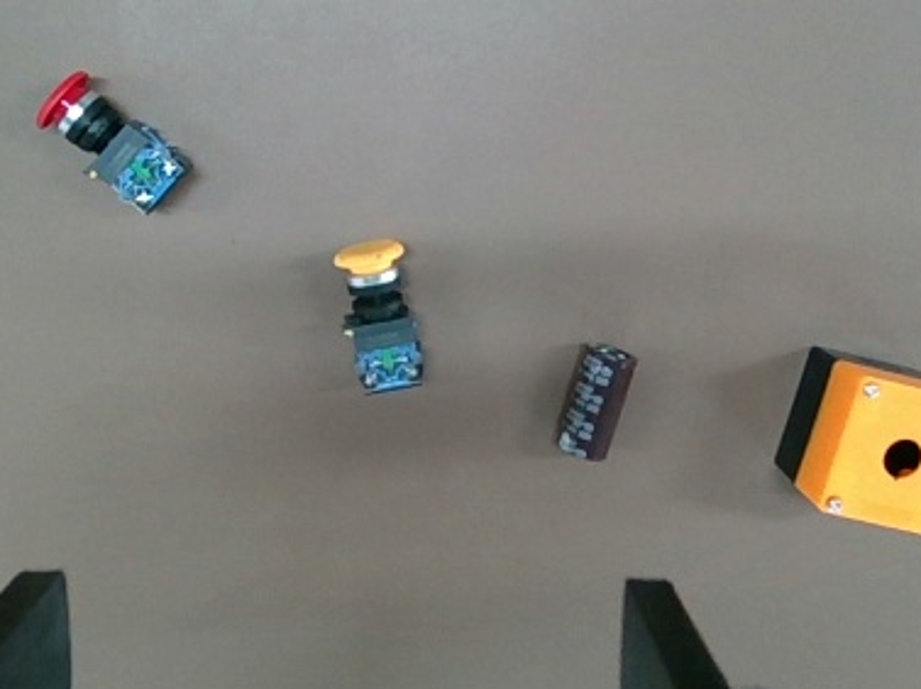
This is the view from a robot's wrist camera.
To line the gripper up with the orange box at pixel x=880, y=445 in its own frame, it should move 26.0 cm right and 7.8 cm down.
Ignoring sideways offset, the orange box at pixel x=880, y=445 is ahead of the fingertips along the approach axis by 32.5 cm.
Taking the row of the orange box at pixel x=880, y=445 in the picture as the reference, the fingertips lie below it.
